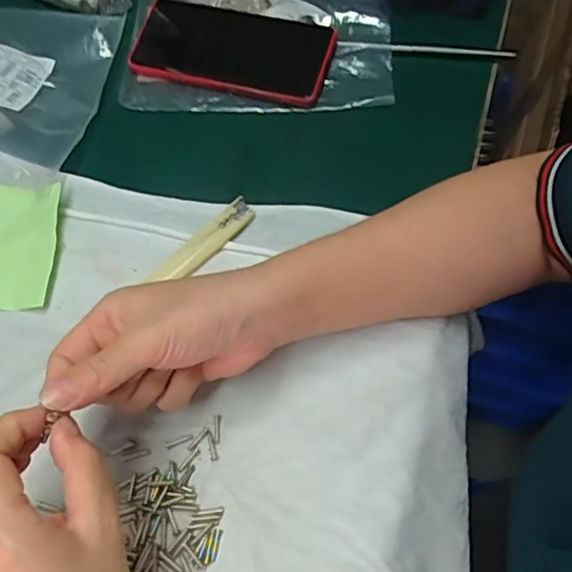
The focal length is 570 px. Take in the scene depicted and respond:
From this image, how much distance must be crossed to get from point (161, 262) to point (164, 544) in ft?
0.609

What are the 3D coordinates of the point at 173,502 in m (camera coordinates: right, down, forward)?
(-0.065, 0.125, 0.320)

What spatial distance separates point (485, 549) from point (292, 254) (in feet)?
0.866

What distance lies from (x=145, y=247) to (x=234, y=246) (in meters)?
0.065

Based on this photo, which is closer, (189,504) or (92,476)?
(92,476)

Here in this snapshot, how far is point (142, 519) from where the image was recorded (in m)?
0.316

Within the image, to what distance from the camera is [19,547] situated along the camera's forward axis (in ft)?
0.676

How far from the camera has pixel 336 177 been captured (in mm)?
495

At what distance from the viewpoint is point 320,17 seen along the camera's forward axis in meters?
0.496

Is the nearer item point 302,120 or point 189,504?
point 189,504

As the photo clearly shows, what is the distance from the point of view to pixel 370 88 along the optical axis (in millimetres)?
467

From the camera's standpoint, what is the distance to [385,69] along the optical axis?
1.567ft

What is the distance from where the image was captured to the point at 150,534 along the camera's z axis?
312mm

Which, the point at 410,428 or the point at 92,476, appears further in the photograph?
the point at 410,428

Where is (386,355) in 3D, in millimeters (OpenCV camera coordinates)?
(62, 44, 354)

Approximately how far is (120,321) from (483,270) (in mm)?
207

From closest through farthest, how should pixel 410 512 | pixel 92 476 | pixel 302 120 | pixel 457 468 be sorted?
pixel 92 476 → pixel 410 512 → pixel 457 468 → pixel 302 120

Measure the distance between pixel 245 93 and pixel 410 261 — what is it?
23.2cm

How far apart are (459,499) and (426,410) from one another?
0.197 ft

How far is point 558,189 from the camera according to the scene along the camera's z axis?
0.322 meters

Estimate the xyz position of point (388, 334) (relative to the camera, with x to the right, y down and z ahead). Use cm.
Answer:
(6.5, 3.1, 36.1)

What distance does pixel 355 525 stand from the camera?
1.011 ft

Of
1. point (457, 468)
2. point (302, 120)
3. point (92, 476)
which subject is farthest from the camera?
point (302, 120)
